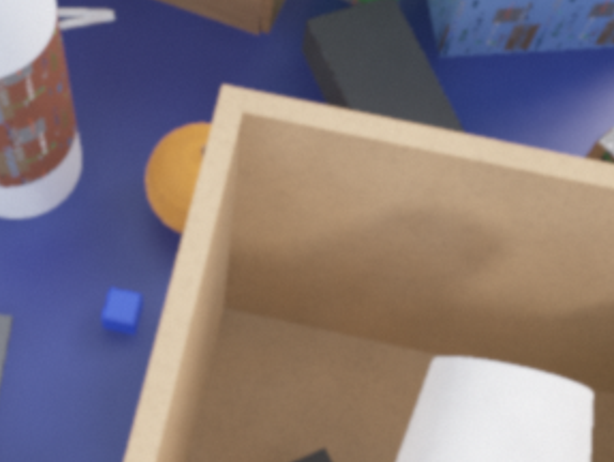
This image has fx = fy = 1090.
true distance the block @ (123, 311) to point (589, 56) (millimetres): 350
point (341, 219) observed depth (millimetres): 500
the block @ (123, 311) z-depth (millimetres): 603
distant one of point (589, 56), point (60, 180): point (589, 56)
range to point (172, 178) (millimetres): 601
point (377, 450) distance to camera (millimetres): 602
